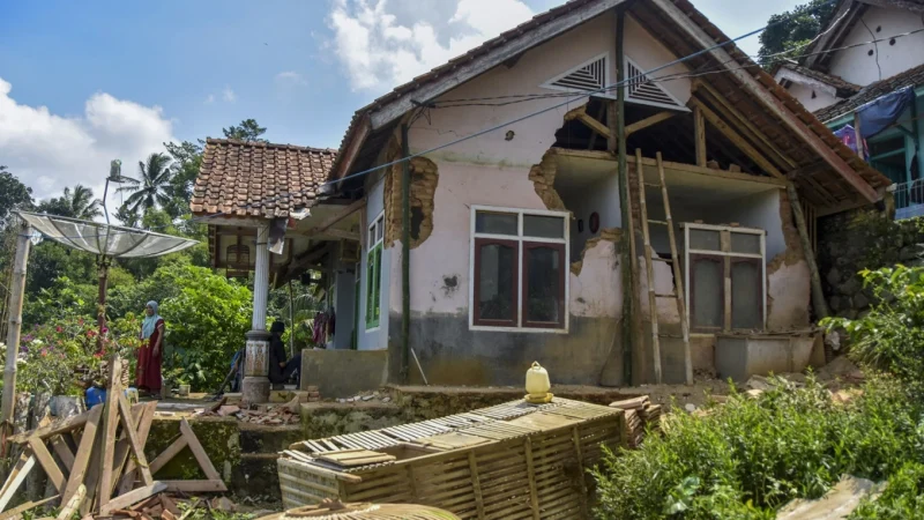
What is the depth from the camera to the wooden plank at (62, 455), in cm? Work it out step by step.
Opposite edges: (52, 436), (71, 469)
True span across the view ≈ 38.1 cm
Span in the image = √((71 - 52)² + (469 - 436)²) = 38 px
Focal length ≈ 740 px
Distance from the camera = focal length × true span / span in the image = 740 × 38.1 / 38 = 741.9 cm
